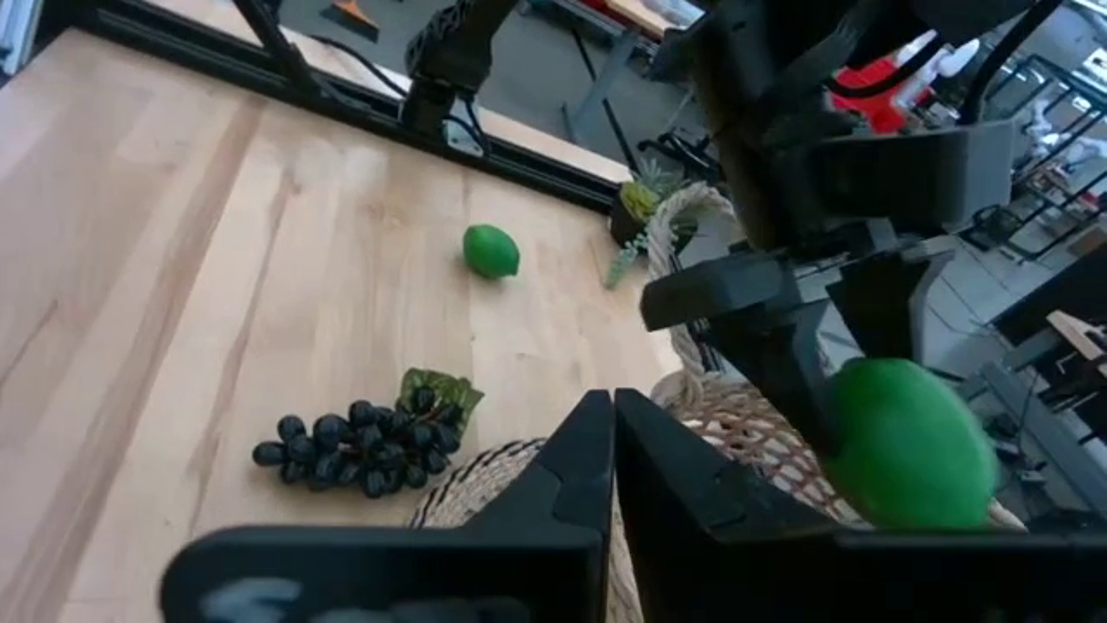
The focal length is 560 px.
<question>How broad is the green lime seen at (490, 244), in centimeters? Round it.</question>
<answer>6cm</answer>
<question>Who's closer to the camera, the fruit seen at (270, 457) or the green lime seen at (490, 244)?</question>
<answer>The fruit</answer>
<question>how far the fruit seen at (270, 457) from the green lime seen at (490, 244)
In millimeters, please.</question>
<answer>301mm</answer>
